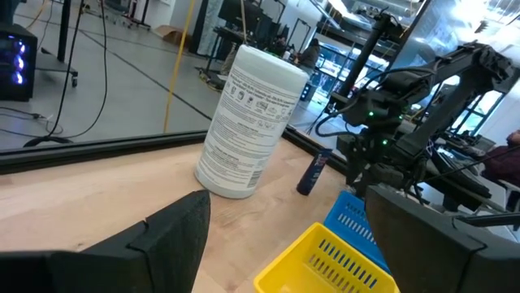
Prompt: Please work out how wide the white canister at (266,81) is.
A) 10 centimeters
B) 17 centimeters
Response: A

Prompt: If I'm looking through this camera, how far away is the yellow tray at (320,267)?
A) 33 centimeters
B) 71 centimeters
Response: A

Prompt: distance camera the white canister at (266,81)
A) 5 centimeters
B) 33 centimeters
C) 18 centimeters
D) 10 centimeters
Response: B

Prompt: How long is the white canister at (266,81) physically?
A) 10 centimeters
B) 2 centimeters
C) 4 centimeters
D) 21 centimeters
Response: D

